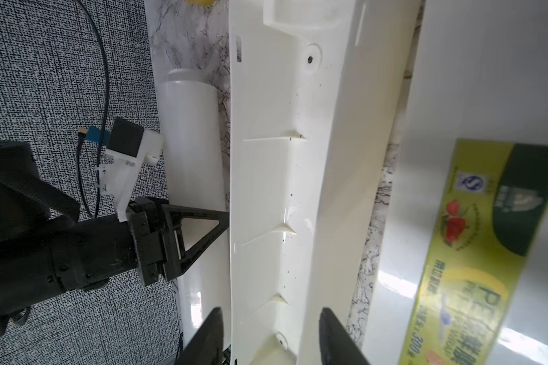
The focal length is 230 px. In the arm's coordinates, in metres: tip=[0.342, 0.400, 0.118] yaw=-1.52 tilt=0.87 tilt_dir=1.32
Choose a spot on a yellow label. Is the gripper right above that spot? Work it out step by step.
Yellow label: pixel (502, 177)
Spot straight below the gripper: (381, 250)
Gap right in the picture ≈ 0.054 m
Gap up in the picture ≈ 0.058 m
Picture right, in the arm's axes = (cos(yaw), sin(yaw)) = (cos(-1.52), sin(-1.52)) = (0.051, -0.999)
Picture up, in the arm's axes = (-sin(yaw), cos(yaw)) = (0.999, 0.051)
Move = gap right * picture right + gap up * picture up = 0.054 * (0.051, -0.999) + 0.058 * (0.999, 0.051) = (0.061, -0.051) m
New position = tip + move = (0.342, 0.400) + (0.061, -0.051) = (0.403, 0.349) m
Distance to move = sqrt(0.061^2 + (-0.051)^2) = 0.080 m
Lined up (within 0.02 m)? 0.080 >= 0.02, so no
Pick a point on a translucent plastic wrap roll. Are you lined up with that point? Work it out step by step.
Translucent plastic wrap roll: pixel (187, 98)
Spot straight below the gripper: (381, 250)
Gap right in the picture ≈ -0.202 m
Gap up in the picture ≈ 0.111 m
Picture right, in the arm's axes = (cos(yaw), sin(yaw)) = (cos(-1.52), sin(-1.52)) = (0.051, -0.999)
Picture up, in the arm's axes = (-sin(yaw), cos(yaw)) = (0.999, 0.051)
Move = gap right * picture right + gap up * picture up = -0.202 * (0.051, -0.999) + 0.111 * (0.999, 0.051) = (0.101, 0.207) m
New position = tip + move = (0.342, 0.400) + (0.101, 0.207) = (0.443, 0.607) m
Distance to move = sqrt(0.101^2 + 0.207^2) = 0.230 m
Lined up (within 0.02 m)? 0.230 >= 0.02, so no
